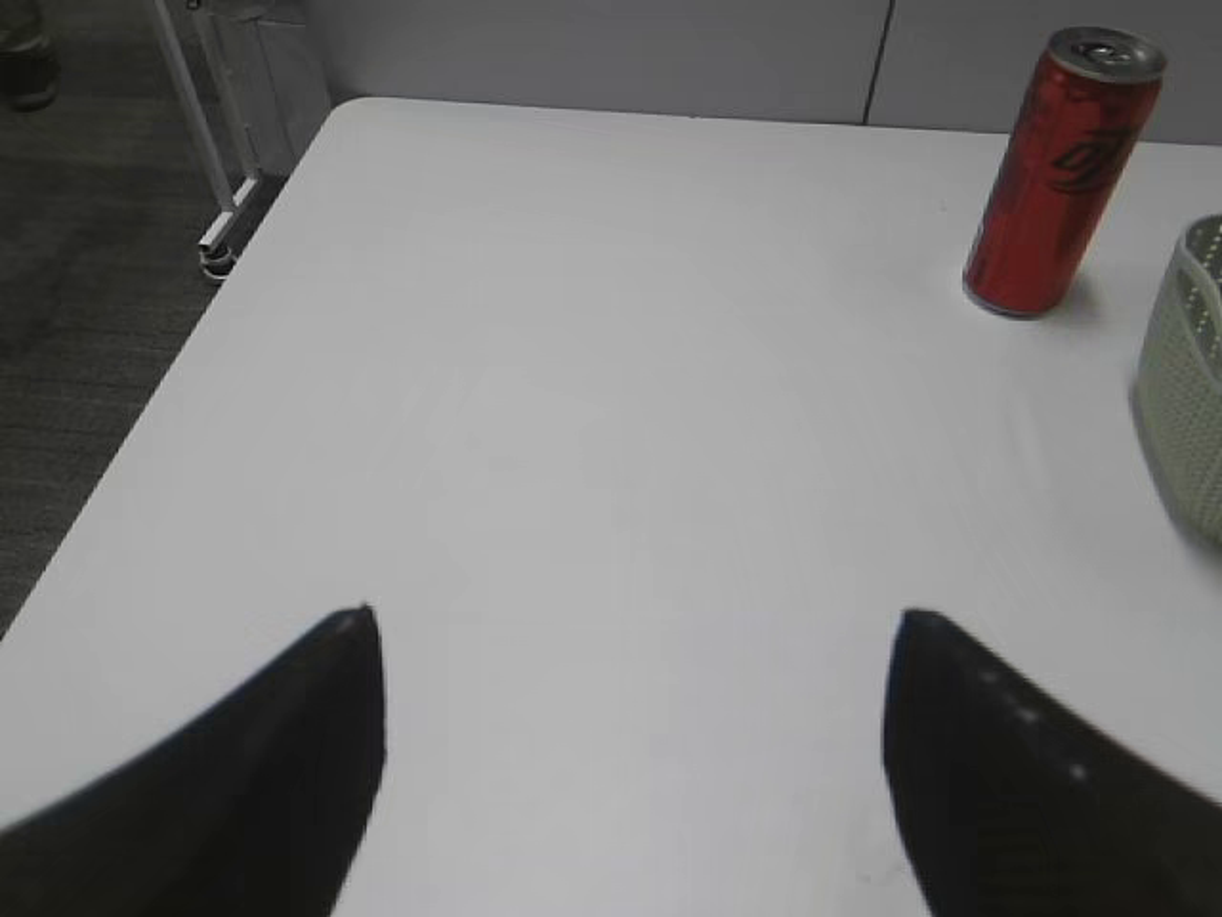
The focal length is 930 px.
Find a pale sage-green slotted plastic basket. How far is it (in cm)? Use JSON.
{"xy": [1186, 383], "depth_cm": 41.5}
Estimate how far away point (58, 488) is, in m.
1.325
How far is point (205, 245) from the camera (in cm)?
159.6
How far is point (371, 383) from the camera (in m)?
0.496
